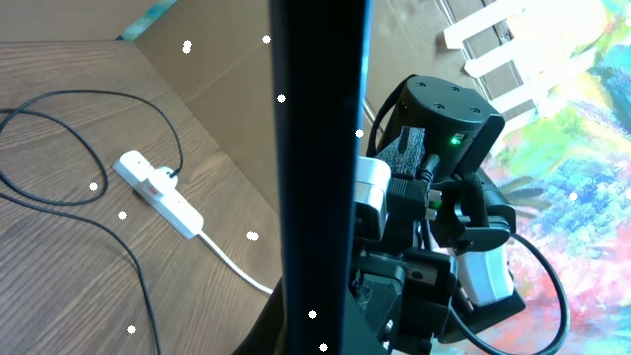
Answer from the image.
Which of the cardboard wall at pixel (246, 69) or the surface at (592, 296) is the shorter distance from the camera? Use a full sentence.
Of the cardboard wall at pixel (246, 69) and the surface at (592, 296), the lower depth value goes to the cardboard wall at pixel (246, 69).
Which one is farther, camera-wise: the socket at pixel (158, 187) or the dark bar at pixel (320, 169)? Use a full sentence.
From the camera's viewpoint, the farther of the socket at pixel (158, 187) and the dark bar at pixel (320, 169) is the socket.
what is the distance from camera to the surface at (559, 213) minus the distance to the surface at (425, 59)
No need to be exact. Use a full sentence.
Relative to the camera, the surface at (559, 213) is deeper than the surface at (425, 59) by 182 mm.
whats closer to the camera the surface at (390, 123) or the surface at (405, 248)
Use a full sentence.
Comparing the surface at (390, 123) with the surface at (405, 248), the nearer to the camera is the surface at (405, 248).
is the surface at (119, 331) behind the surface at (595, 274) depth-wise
no
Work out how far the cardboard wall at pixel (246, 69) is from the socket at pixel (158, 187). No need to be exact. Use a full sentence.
The cardboard wall at pixel (246, 69) and the socket at pixel (158, 187) are 470 mm apart.
